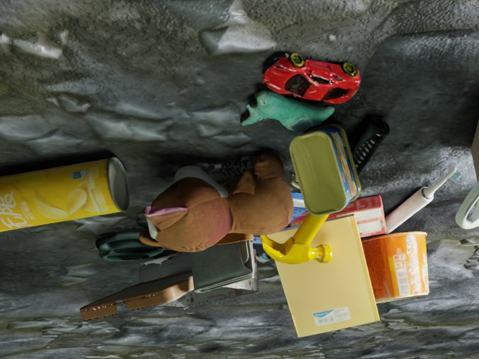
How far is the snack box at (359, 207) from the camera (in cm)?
103.3
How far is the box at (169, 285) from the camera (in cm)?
102.9
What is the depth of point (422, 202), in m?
1.011
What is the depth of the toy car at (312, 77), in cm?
67.1
